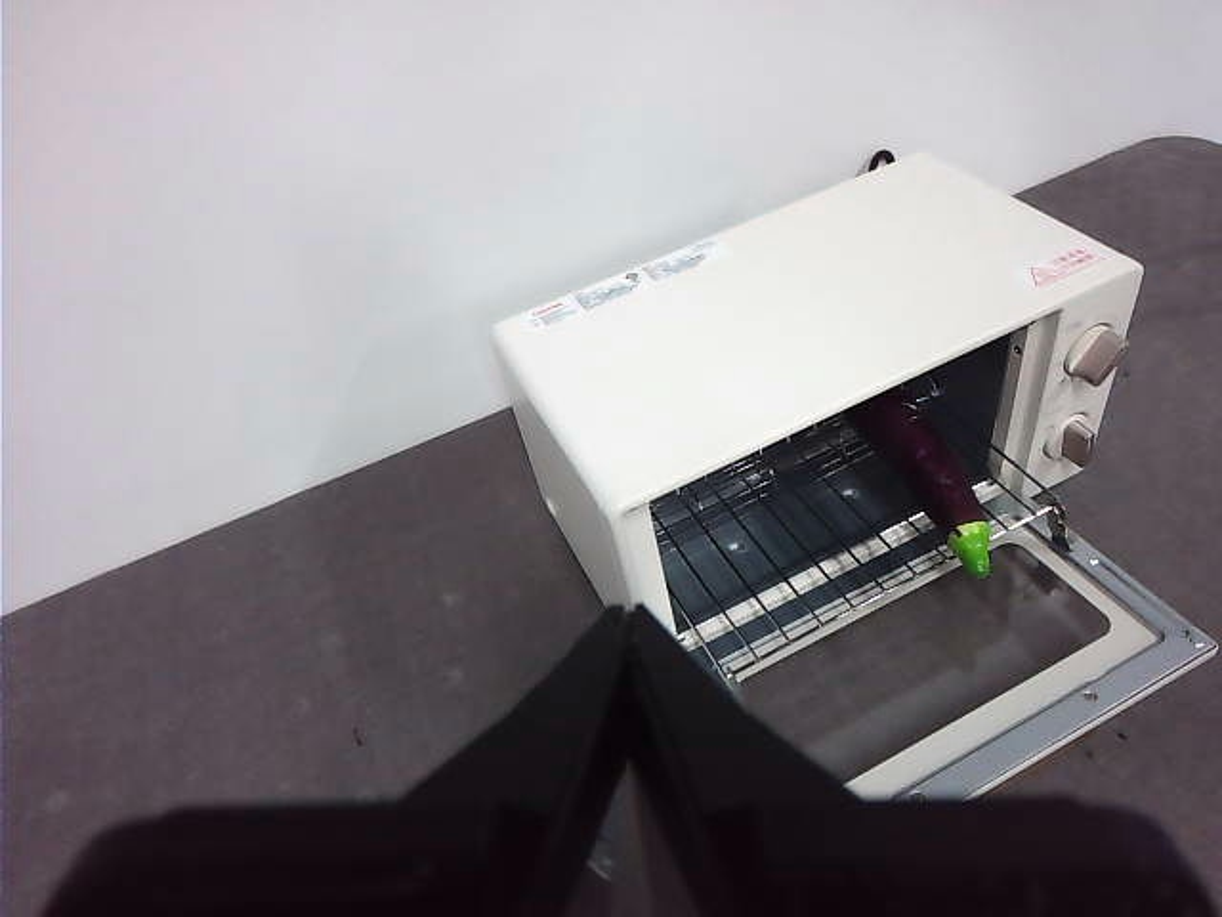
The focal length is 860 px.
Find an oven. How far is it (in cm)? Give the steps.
Position in the image: (684, 386)
Opposite edges: (773, 212), (1000, 780)
Size in the image = √((1000 − 773)² + (780 − 212)²) = 612 px
Real size ≈ 40.0 cm
Depth = focal length × real size ÷ size in the image = 860 × 40.0 ÷ 612 = 56.2 cm
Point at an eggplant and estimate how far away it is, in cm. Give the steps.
Position in the image: (892, 425)
Opposite edges: (915, 495), (958, 460)
Size in the image = √((958 − 915)² + (495 − 460)²) = 55 px
Real size ≈ 3.4 cm
Depth = focal length × real size ÷ size in the image = 860 × 3.4 ÷ 55 = 53.2 cm
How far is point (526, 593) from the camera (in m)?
0.690
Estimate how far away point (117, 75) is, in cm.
57.8
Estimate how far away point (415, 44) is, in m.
0.642
